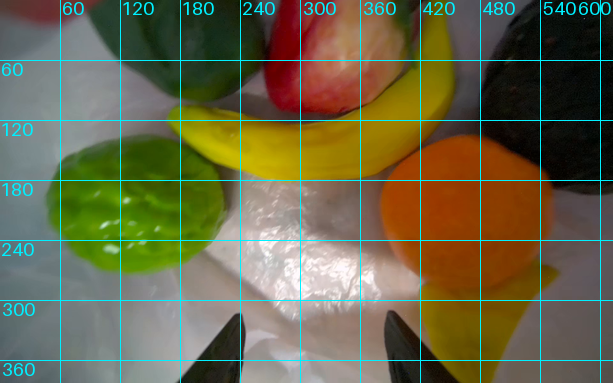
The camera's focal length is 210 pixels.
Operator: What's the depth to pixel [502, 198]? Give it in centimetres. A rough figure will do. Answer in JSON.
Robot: {"answer_cm": 8}
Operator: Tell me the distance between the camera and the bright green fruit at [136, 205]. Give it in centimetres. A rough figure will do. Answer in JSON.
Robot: {"answer_cm": 9}
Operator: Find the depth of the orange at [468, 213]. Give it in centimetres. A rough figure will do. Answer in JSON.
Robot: {"answer_cm": 8}
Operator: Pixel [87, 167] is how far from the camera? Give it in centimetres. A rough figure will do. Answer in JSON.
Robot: {"answer_cm": 9}
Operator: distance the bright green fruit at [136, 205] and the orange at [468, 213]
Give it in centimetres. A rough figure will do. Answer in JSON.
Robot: {"answer_cm": 14}
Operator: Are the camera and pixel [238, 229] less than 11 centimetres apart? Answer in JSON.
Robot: {"answer": false}
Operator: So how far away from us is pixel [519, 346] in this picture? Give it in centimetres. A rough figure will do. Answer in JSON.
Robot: {"answer_cm": 13}
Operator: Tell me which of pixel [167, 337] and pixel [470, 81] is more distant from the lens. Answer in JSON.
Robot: {"answer": "pixel [167, 337]"}
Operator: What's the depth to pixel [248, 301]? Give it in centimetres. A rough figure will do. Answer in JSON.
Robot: {"answer_cm": 16}
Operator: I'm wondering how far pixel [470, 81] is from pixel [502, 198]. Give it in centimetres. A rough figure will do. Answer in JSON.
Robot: {"answer_cm": 7}
